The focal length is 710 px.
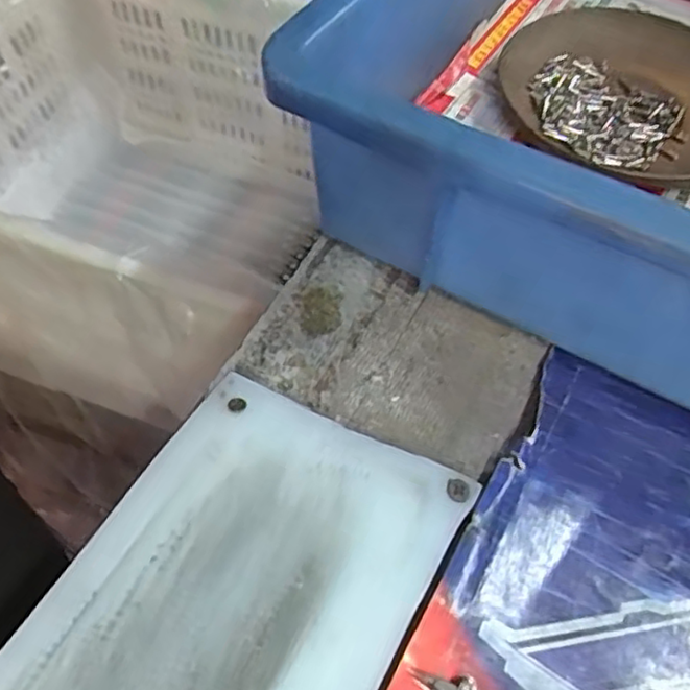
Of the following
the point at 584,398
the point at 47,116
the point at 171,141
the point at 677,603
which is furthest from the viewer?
the point at 171,141

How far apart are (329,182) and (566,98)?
143 millimetres

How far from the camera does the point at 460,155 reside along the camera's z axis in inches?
7.93

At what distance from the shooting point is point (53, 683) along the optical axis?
7.19 inches

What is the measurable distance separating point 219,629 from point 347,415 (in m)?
0.082

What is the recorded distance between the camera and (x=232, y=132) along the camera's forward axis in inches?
31.67

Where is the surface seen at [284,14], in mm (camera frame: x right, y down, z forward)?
(-56, -302, 668)

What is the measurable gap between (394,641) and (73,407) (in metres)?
0.546

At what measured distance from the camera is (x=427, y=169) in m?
0.208

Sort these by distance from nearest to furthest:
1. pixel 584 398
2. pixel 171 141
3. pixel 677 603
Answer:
pixel 677 603, pixel 584 398, pixel 171 141

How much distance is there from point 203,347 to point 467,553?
32.4cm

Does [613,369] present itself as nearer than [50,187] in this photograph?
Yes

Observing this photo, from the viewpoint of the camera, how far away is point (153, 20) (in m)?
0.738

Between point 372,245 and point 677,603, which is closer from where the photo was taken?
point 677,603

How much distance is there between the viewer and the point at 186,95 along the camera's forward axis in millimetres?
790

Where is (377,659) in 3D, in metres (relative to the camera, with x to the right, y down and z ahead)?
(0.009, 0.087, 0.191)

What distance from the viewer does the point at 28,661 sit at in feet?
0.608

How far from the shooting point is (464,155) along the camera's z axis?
0.201 meters

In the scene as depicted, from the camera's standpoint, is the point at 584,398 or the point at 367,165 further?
the point at 584,398

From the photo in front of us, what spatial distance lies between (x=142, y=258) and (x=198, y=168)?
0.396 m

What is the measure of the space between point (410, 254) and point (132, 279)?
10.73 inches

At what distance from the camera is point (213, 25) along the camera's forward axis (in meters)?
0.709

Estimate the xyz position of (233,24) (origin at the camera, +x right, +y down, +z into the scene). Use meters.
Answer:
(-0.107, -0.306, 0.696)
